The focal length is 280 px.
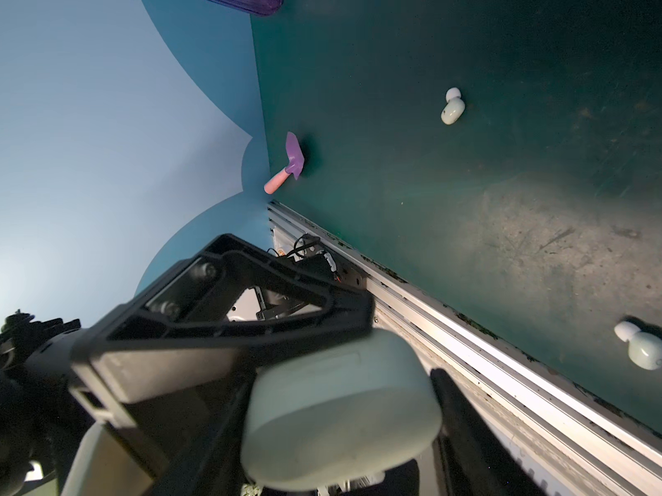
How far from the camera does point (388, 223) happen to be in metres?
0.362

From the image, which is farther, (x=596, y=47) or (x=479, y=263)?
(x=479, y=263)

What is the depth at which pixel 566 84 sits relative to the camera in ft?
0.593

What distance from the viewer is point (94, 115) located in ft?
1.655

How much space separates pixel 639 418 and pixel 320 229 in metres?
0.423

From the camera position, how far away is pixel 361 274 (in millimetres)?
430

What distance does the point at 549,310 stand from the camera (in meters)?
0.230

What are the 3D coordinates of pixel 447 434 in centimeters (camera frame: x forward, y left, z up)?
(8.6, -3.5, -5.2)

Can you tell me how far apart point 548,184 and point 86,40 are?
2.339ft

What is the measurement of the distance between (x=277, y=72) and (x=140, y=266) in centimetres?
49.2

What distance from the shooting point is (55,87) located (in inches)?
18.37

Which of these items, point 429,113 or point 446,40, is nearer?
point 446,40

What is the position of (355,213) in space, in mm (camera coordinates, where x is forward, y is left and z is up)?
(416, -37, 50)

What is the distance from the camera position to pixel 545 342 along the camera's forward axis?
0.788ft

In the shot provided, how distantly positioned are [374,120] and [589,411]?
0.322 metres

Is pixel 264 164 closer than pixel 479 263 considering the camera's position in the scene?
No

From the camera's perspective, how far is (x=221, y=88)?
582mm

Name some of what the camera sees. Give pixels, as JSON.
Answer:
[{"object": "pale oval case", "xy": [317, 387]}]
